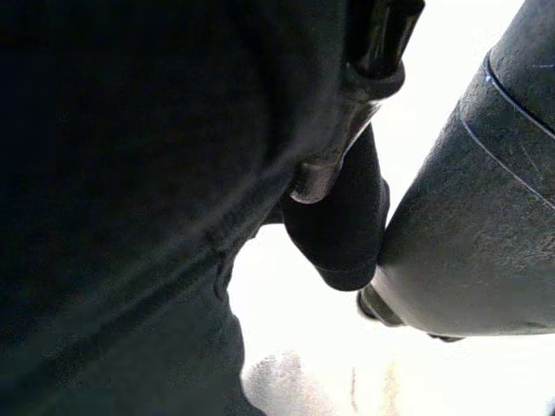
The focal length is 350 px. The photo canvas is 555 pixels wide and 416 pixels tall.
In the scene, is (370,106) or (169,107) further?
(370,106)

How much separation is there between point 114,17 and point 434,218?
0.122 m

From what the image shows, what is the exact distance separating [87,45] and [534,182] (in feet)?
0.334

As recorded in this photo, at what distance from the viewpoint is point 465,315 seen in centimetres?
16.1

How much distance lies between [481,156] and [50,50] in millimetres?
103

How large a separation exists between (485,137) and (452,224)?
0.131 feet

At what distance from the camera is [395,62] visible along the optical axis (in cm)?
6.9

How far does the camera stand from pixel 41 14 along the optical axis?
0.044 m

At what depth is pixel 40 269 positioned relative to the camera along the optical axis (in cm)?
4.8

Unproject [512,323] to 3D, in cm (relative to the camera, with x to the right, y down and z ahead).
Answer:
(9.7, 5.0, 14.6)

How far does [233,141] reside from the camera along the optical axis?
2.42 inches

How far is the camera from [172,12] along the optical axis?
50mm

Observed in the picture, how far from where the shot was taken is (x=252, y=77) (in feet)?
0.198

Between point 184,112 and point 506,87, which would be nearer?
point 184,112

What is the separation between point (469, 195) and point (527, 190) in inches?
0.70

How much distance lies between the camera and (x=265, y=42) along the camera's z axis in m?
0.058

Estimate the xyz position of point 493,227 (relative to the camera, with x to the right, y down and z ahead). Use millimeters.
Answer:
(66, 7, 108)

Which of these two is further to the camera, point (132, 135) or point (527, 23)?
point (527, 23)

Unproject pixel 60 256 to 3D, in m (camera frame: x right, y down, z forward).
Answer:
(-0.030, 0.007, 0.049)

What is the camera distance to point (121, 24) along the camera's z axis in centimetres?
4.7

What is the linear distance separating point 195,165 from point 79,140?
17 millimetres
